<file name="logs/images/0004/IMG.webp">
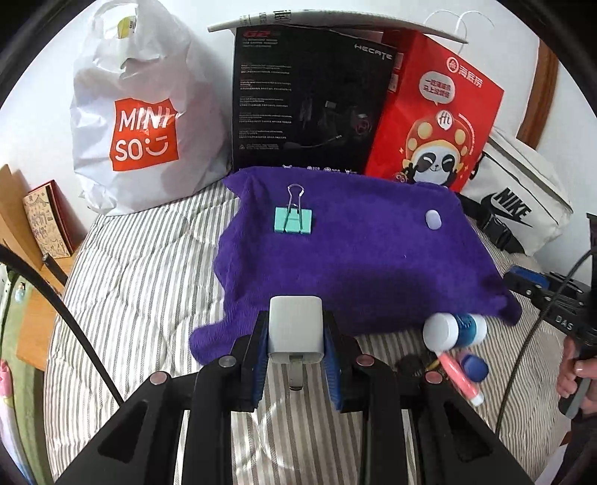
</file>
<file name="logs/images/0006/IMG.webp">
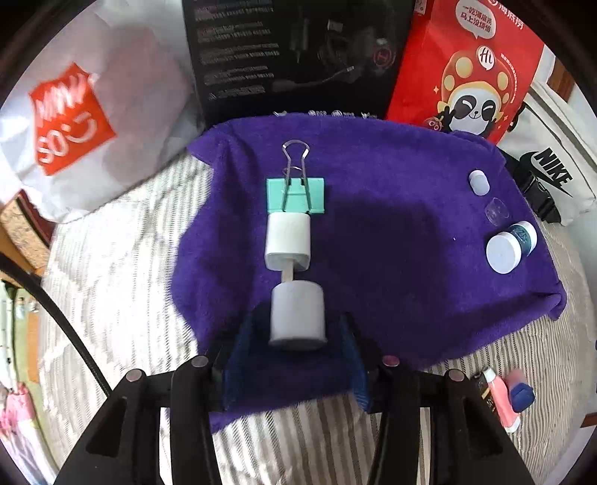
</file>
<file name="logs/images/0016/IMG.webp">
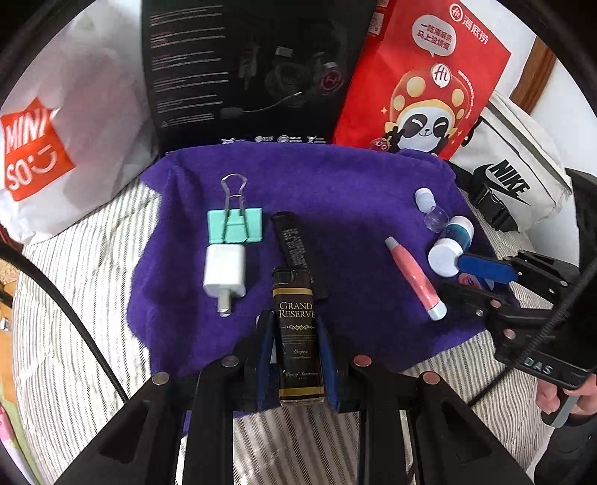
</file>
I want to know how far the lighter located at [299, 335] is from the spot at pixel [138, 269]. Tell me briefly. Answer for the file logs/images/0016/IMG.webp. Just about 4.4 inches.
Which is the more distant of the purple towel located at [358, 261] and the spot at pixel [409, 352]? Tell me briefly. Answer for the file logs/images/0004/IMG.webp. The purple towel located at [358, 261] is further away.
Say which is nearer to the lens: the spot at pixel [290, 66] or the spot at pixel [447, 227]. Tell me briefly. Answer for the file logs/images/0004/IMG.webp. The spot at pixel [290, 66] sits closer.
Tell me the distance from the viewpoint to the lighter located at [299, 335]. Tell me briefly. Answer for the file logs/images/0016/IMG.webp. About 4.5 inches from the camera.
